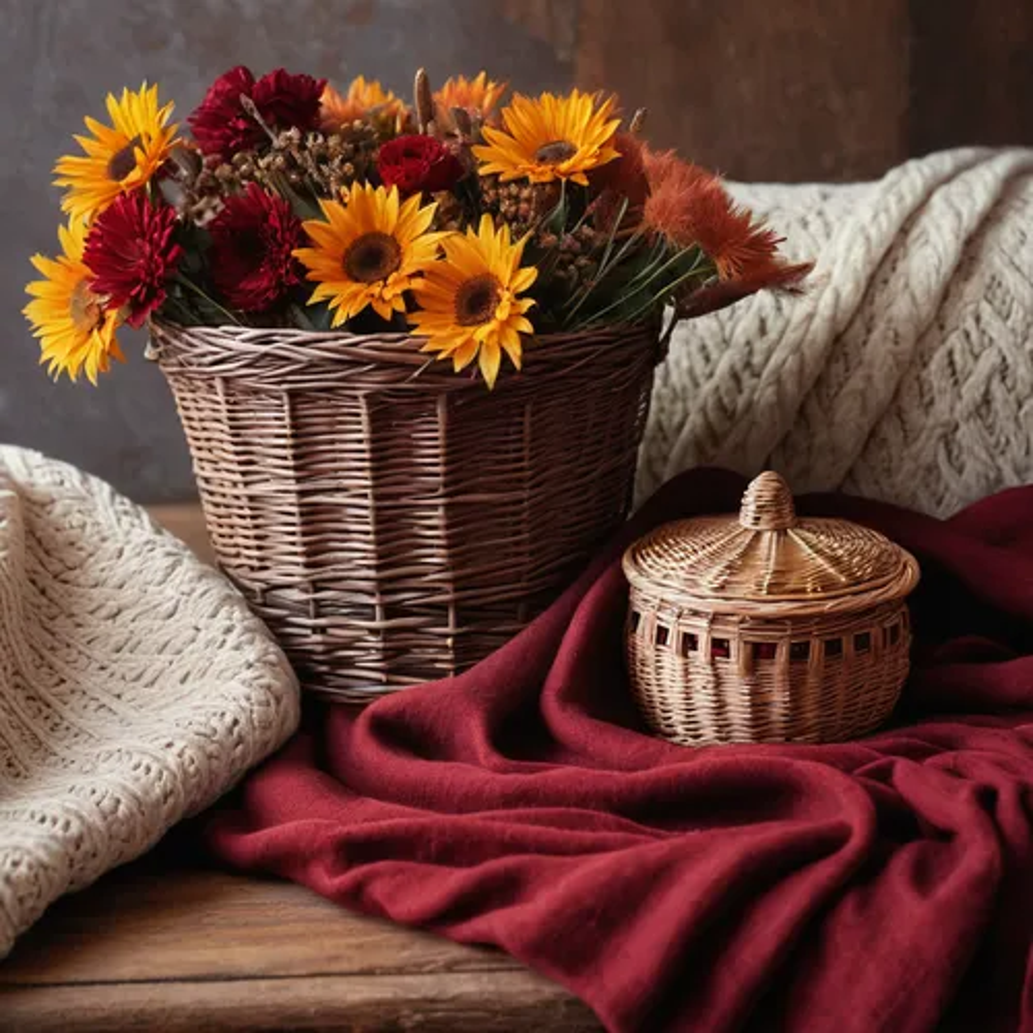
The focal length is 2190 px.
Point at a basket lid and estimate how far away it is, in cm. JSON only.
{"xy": [769, 556], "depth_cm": 118.5}
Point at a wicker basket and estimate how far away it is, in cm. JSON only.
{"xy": [403, 488], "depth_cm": 124.0}
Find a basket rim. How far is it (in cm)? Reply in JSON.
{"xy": [379, 358], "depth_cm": 119.3}
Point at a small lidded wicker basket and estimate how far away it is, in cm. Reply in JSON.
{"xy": [767, 624], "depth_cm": 116.7}
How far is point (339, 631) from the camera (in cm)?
128.9
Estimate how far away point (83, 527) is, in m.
1.35
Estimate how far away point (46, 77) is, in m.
1.65
